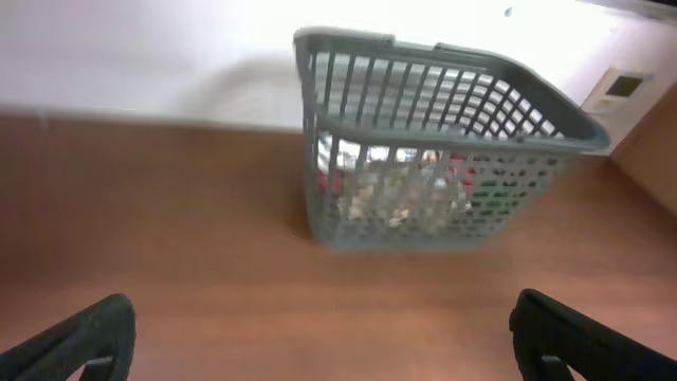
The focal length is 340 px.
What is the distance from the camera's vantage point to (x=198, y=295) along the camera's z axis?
1.593 feet

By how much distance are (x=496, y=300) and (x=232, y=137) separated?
2.023 ft

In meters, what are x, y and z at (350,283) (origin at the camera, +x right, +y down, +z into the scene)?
(0.018, 0.147, 0.550)

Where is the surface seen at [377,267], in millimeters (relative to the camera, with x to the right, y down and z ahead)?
(64, 128, 582)

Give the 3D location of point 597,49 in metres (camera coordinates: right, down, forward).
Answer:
(0.596, -0.328, 0.785)

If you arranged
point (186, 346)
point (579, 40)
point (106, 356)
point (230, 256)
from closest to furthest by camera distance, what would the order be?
1. point (106, 356)
2. point (186, 346)
3. point (230, 256)
4. point (579, 40)

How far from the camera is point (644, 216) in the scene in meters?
0.847

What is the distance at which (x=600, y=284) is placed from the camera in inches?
25.63

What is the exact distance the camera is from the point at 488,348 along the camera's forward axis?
0.512 meters

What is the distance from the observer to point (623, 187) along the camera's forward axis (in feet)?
3.037

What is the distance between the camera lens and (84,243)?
20.02 inches

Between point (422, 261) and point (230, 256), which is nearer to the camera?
point (230, 256)

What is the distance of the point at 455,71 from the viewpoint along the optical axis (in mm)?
655

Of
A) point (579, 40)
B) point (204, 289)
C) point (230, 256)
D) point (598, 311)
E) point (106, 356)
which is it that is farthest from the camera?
point (579, 40)

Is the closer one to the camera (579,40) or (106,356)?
(106,356)

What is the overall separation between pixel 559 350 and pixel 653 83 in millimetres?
1135

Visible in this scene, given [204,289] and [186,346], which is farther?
[204,289]

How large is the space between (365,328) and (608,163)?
0.962 metres

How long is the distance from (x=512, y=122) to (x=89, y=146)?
81.2cm

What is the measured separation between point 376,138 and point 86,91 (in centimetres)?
66.1

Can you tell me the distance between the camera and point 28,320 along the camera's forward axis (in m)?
0.421

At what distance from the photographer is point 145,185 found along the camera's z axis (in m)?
0.612

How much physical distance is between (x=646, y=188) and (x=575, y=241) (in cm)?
42.7
